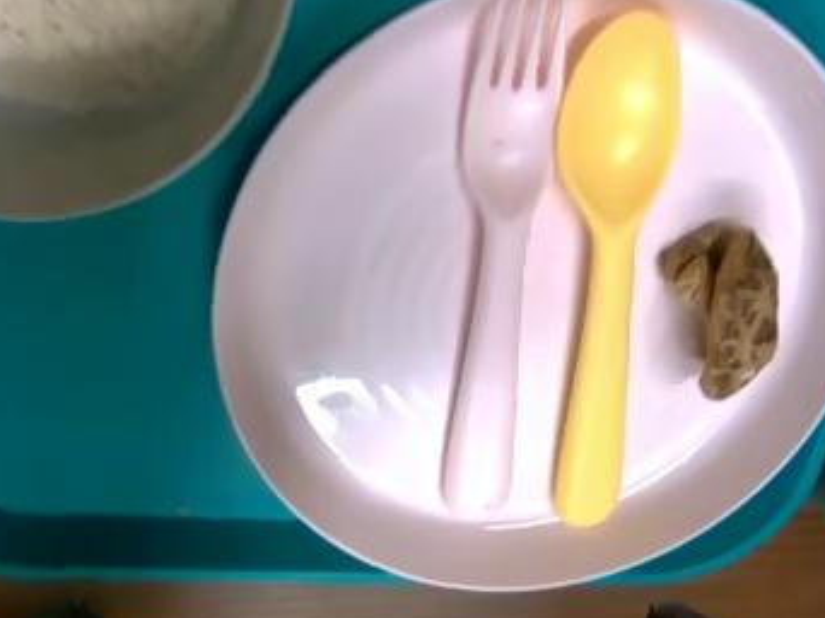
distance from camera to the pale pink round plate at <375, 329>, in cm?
Roughly 23.4 cm.
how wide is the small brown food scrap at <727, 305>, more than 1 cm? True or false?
true
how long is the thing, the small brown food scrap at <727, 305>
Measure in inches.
Roughly 1.8 in at its longest.
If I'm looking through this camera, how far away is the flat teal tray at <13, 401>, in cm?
The depth is 24.0 cm.
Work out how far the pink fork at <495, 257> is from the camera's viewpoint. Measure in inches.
The camera is 8.9 in from the pink fork at <495, 257>.
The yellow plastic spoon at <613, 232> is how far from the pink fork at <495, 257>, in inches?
Approximately 1.3 in.
